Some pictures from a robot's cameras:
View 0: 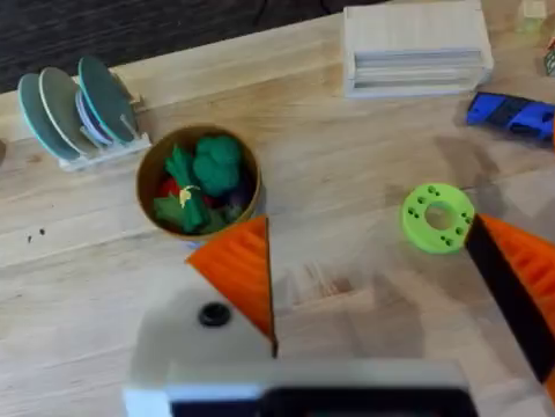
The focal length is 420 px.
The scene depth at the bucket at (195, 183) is 494 mm.
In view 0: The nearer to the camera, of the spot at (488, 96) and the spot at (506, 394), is the spot at (506, 394).
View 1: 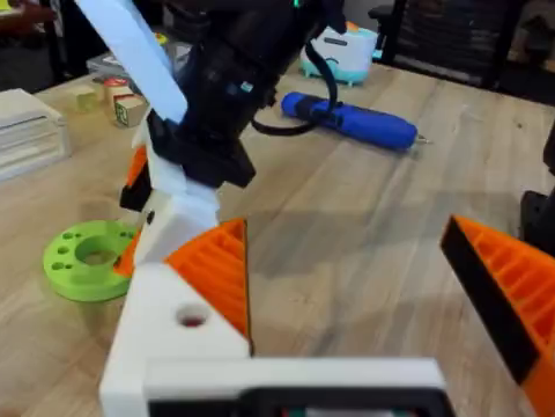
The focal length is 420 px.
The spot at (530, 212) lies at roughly 500 mm from the camera.
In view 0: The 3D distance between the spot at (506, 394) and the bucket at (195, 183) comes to 422 mm.
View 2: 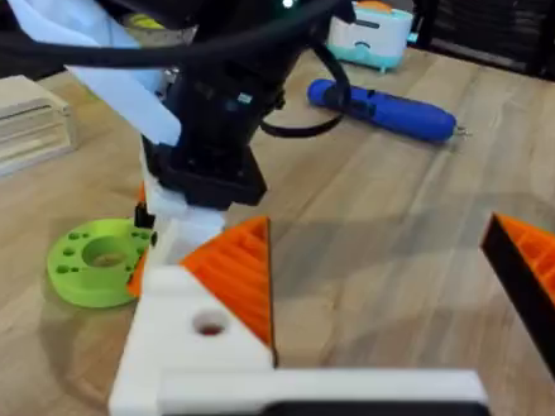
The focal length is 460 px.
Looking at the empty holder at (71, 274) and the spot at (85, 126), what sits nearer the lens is the empty holder at (71, 274).
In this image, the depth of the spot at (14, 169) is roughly 475 mm.
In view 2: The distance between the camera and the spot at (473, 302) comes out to 388 mm.
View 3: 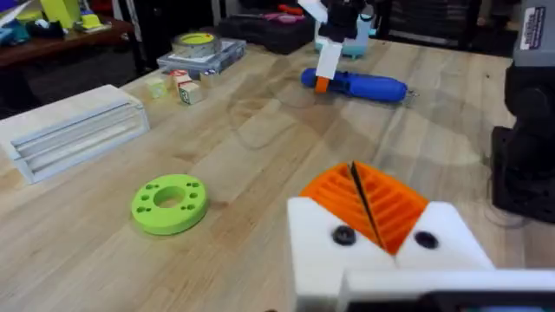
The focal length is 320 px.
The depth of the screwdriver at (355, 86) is 595 mm.
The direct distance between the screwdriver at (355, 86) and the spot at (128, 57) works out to 3313 mm.
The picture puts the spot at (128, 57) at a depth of 3293 mm.
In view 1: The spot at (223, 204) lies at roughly 469 mm from the camera.
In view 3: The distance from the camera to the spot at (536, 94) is 337 mm.
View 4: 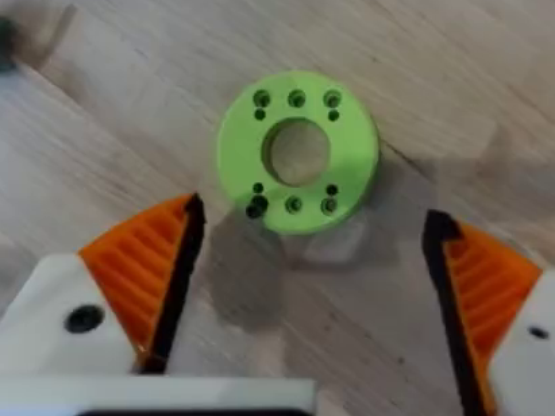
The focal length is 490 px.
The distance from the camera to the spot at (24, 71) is 307 mm.
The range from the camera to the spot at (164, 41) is 294 mm.
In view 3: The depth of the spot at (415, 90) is 643 mm.
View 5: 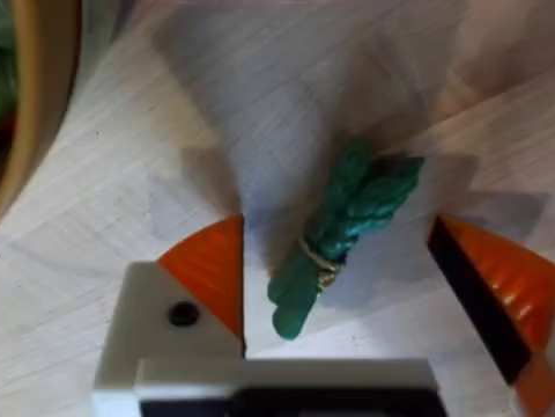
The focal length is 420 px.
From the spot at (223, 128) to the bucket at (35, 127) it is 108 mm.
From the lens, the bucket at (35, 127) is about 67 mm away.
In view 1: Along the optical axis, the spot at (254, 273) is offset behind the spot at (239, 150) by 99 mm.
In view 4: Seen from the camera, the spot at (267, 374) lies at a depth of 289 mm.
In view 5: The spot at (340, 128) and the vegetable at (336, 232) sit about 42 mm from each other.
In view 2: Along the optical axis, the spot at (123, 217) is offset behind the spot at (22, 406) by 151 mm.
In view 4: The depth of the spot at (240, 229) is 289 mm.
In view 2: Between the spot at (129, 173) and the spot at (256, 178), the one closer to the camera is the spot at (256, 178).
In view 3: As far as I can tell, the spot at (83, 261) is 332 mm from the camera.
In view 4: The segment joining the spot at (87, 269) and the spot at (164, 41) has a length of 172 mm.
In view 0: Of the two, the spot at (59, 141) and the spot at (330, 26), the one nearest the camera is the spot at (59, 141).
